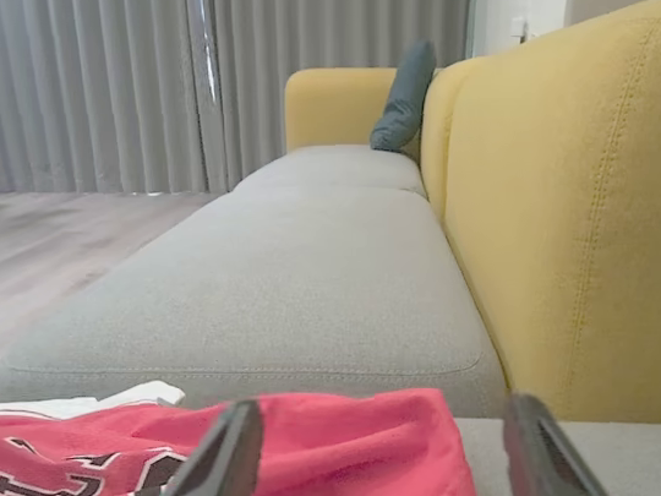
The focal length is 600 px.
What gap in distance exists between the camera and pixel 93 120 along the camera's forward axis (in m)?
3.901

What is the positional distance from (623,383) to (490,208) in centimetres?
38.8

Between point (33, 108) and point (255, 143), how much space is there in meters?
1.330

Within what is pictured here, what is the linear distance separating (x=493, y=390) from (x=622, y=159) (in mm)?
258

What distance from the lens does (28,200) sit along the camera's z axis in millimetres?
3716

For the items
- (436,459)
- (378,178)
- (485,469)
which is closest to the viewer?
(436,459)

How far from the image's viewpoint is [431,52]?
2387 mm

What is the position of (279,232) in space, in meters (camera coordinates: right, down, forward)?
(-0.083, -0.023, 1.033)

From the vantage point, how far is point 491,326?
2.425 ft

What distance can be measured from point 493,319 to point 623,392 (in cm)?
23.4

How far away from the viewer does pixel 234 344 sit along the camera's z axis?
630mm

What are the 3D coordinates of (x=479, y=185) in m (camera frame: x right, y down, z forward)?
(0.234, -0.096, 0.970)

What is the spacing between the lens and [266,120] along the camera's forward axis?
382.4 centimetres

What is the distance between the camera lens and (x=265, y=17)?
3702 mm

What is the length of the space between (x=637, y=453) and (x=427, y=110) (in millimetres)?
1898

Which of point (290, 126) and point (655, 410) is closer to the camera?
point (655, 410)

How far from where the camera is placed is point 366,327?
0.653 m

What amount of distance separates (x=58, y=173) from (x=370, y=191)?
3.062m

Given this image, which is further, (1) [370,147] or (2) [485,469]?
(1) [370,147]

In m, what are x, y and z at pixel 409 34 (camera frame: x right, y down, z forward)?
(0.451, -1.171, 3.639)

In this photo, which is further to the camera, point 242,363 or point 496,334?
point 496,334

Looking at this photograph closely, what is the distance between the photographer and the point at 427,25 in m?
3.615

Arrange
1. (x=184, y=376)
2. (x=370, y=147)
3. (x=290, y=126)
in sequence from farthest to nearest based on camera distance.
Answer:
(x=290, y=126), (x=370, y=147), (x=184, y=376)
